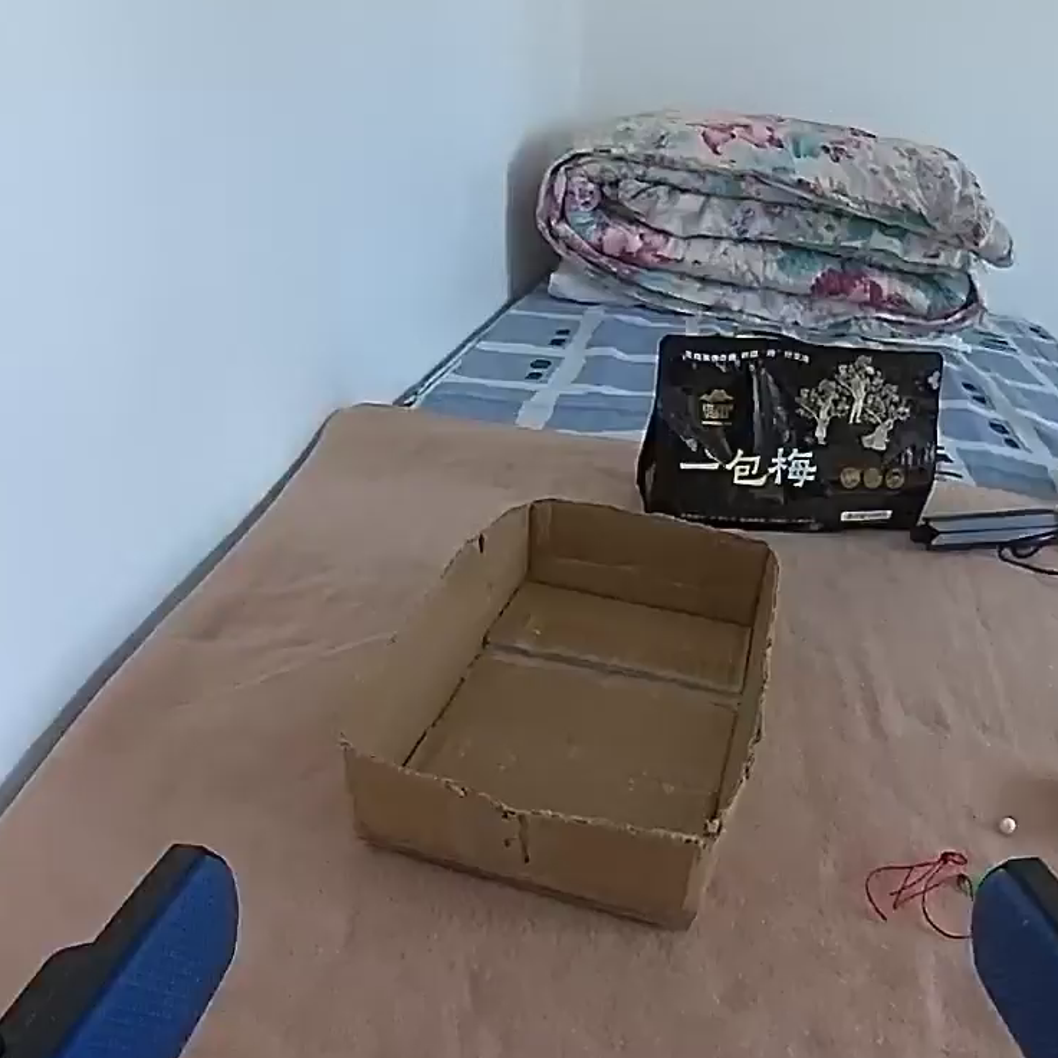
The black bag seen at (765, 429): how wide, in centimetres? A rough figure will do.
about 15 centimetres

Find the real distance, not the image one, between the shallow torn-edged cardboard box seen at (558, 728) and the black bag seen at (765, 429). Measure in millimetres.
about 316 millimetres

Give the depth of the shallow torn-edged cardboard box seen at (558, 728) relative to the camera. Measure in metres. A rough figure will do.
about 0.47 metres

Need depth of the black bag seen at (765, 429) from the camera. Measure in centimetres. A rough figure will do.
about 67 centimetres

